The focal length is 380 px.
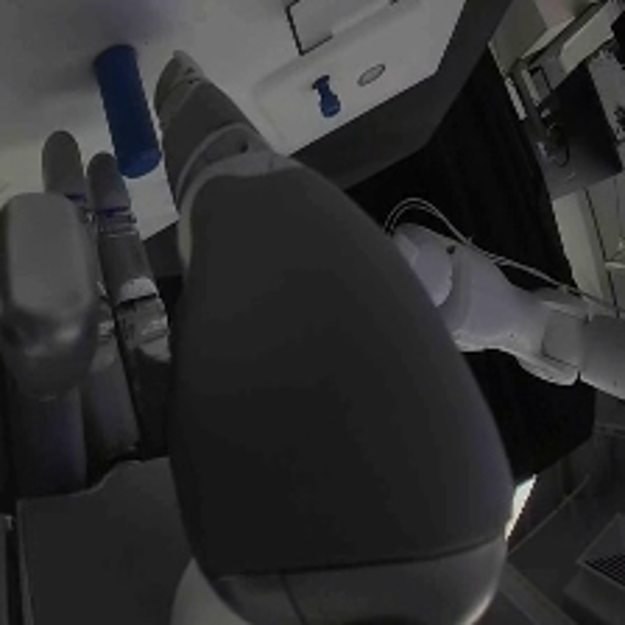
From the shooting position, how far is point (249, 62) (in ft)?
0.56

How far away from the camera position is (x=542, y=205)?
54.05 inches

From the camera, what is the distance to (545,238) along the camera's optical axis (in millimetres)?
1392

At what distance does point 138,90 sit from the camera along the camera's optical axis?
10.8 centimetres

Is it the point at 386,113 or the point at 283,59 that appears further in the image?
the point at 386,113

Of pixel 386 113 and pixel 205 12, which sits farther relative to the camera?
pixel 386 113

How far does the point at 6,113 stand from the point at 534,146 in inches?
69.94

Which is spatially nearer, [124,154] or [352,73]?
[124,154]

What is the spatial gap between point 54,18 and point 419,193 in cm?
139.8

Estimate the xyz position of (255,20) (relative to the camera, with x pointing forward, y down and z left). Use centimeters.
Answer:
(14.3, -10.2, 2.1)

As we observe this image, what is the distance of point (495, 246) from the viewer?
141.1 cm

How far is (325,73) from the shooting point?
0.715ft

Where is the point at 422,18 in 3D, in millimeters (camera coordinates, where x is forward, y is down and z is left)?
(218, -150, -82)

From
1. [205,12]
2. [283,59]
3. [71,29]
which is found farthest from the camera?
[283,59]

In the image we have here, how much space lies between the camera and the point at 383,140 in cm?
51.5

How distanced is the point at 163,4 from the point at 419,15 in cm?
17.8

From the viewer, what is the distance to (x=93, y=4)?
86 mm

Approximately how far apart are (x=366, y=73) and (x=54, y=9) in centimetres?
21.8

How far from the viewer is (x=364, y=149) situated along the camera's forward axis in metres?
0.50

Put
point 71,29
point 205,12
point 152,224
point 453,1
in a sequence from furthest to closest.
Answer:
point 152,224, point 453,1, point 205,12, point 71,29

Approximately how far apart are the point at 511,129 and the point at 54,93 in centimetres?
159.3

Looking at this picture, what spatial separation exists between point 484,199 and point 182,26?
1.47 meters

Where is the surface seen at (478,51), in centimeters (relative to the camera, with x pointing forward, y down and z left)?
(35.9, -21.3, -19.4)
